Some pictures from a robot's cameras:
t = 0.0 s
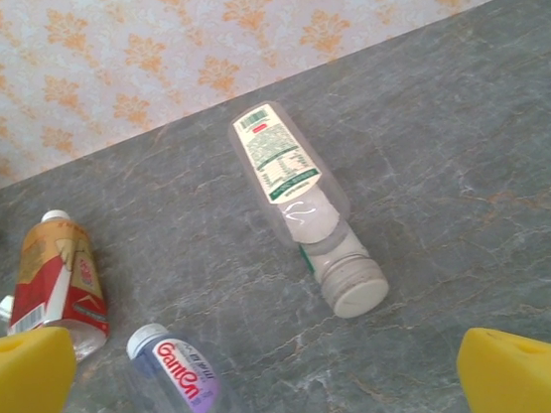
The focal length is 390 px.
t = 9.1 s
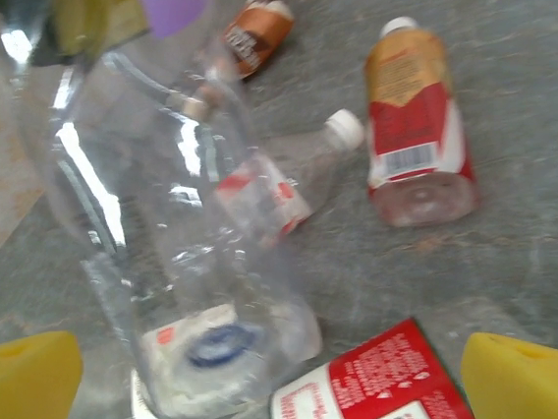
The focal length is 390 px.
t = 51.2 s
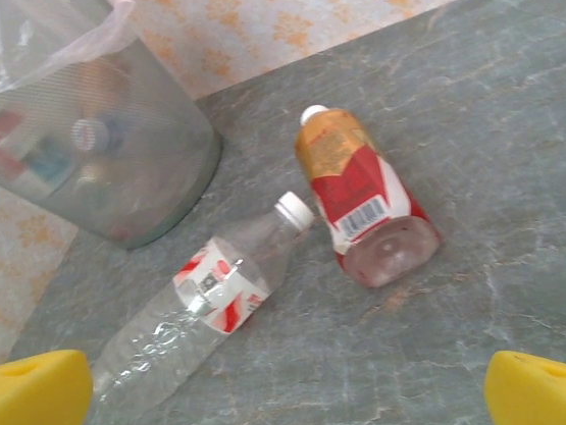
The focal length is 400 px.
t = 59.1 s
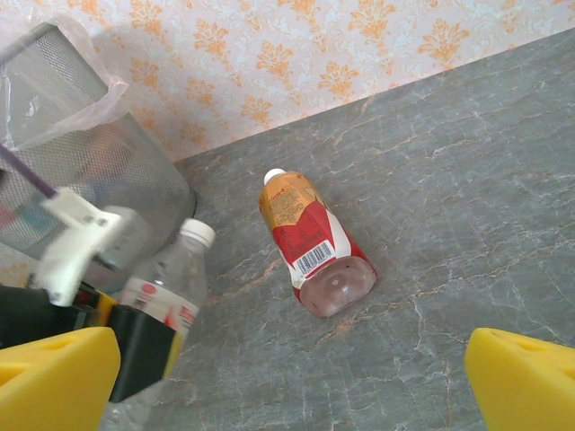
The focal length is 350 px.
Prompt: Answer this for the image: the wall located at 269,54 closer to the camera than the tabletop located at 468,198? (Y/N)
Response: N

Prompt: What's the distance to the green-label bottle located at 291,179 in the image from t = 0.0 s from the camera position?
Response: about 28.7 cm

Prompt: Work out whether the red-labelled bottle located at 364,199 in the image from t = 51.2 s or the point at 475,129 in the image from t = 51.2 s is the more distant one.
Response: the point at 475,129 in the image from t = 51.2 s

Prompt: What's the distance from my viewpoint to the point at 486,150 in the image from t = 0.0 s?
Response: about 31.0 cm

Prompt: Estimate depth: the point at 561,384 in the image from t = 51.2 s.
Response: about 7.1 cm

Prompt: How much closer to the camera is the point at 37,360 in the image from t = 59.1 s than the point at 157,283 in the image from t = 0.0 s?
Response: 29.5 cm

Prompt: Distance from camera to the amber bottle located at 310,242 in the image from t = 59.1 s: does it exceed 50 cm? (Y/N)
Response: N

